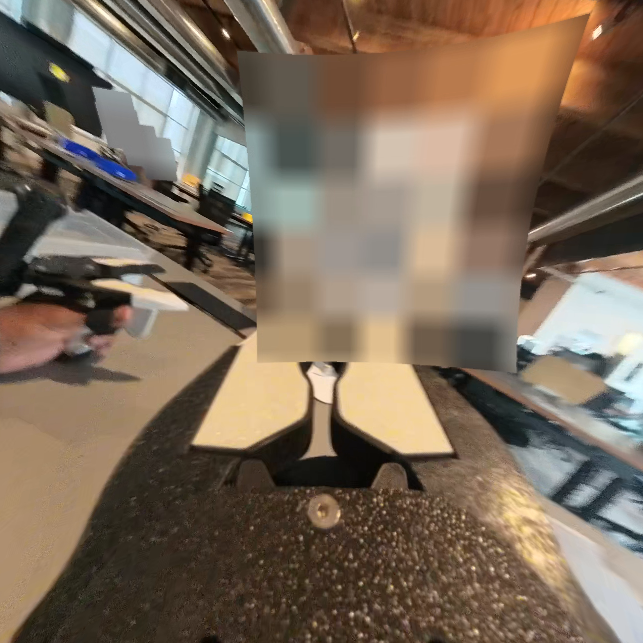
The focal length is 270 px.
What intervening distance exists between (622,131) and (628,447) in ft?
9.289

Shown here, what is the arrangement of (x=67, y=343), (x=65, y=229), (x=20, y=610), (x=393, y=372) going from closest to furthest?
(x=393, y=372), (x=20, y=610), (x=67, y=343), (x=65, y=229)

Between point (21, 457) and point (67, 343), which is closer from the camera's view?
point (21, 457)

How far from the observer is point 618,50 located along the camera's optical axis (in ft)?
7.474

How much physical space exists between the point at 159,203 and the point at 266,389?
2.863 meters

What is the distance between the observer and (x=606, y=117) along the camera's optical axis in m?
2.466

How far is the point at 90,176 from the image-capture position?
2.583 m

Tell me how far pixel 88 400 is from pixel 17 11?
298.56 inches

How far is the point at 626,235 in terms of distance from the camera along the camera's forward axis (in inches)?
125.19

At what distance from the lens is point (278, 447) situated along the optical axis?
6.8 centimetres

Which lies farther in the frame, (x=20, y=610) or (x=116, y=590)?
(x=20, y=610)

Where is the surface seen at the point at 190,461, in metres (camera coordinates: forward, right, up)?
(0.061, -0.029, -0.031)

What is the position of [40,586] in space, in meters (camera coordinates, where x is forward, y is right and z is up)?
(0.172, -0.179, -0.169)

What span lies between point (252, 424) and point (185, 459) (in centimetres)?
1.6

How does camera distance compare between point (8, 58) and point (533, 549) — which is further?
point (8, 58)

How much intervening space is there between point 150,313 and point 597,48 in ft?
13.210

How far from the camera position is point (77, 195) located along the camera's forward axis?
2949 mm

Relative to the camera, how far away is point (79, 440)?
0.261 m

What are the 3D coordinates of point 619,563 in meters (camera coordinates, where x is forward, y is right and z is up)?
(0.485, 0.533, -0.433)

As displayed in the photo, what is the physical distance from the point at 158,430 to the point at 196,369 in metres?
0.406

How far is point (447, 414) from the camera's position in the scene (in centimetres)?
7.4

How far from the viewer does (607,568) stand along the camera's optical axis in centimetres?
45.5

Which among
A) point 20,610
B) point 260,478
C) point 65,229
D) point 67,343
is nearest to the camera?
point 260,478
